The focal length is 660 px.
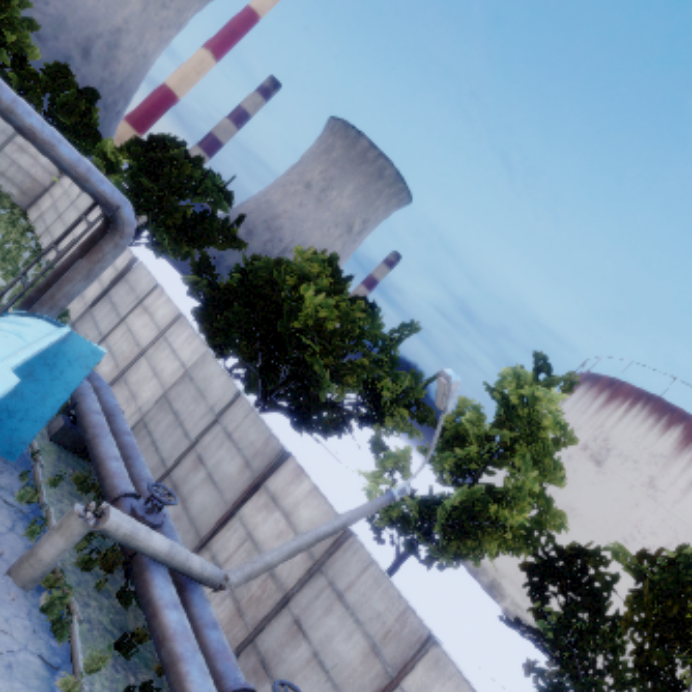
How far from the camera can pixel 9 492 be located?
12771mm

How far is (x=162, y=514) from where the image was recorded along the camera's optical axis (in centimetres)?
1302

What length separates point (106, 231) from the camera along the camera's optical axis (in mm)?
17020

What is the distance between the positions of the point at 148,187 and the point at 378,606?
27375mm

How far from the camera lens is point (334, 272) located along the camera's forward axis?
74.2 feet

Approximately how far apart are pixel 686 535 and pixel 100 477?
70.9 m

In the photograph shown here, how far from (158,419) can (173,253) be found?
719 inches

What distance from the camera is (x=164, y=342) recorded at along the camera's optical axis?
72.2 ft

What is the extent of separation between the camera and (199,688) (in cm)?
975

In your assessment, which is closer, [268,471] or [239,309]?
[268,471]

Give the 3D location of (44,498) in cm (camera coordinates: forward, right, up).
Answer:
(1329, -586, -294)

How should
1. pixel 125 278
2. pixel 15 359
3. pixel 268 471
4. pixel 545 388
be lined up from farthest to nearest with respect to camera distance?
1. pixel 125 278
2. pixel 545 388
3. pixel 268 471
4. pixel 15 359

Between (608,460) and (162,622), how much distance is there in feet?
247

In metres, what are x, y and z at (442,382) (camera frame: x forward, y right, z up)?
(13.28, 1.94, -0.70)

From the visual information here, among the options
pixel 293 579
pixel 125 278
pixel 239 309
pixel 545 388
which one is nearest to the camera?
pixel 293 579

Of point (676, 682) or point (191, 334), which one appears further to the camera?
point (191, 334)

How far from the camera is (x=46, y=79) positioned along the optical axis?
40.6 m

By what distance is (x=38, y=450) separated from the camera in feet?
48.1

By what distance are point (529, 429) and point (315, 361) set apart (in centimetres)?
705

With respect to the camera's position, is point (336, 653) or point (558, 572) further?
point (558, 572)

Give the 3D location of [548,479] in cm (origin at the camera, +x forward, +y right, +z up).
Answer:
(1935, 592, -386)

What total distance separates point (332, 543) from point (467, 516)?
18.5 feet

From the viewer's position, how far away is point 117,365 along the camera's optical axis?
75.1 feet
